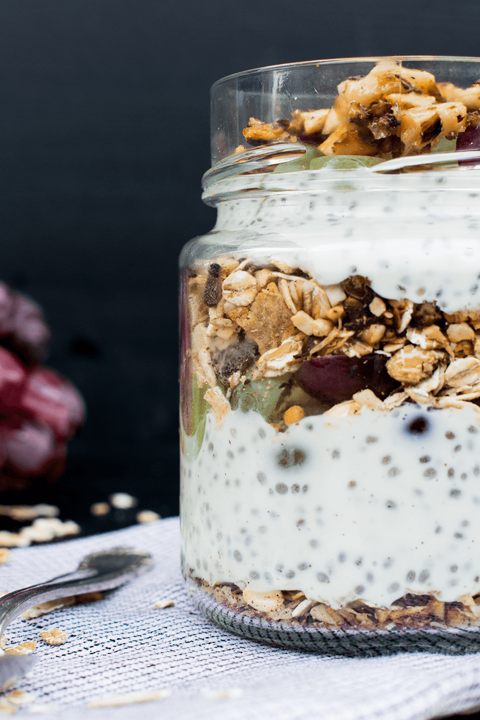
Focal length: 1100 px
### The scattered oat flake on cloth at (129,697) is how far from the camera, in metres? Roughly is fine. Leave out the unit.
0.20

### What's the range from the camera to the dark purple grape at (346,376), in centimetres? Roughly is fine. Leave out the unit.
21

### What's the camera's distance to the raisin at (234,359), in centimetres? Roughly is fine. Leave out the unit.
22

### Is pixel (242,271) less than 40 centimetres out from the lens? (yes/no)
Yes.

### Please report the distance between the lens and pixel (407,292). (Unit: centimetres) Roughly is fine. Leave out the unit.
21

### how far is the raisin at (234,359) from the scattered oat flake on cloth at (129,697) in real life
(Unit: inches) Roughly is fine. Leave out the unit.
3

